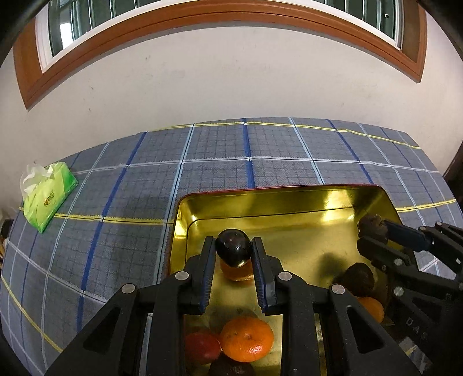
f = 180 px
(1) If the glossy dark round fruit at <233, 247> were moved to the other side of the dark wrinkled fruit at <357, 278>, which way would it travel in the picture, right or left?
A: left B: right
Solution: B
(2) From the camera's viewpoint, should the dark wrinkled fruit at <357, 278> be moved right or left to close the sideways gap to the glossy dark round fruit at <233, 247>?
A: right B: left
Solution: B
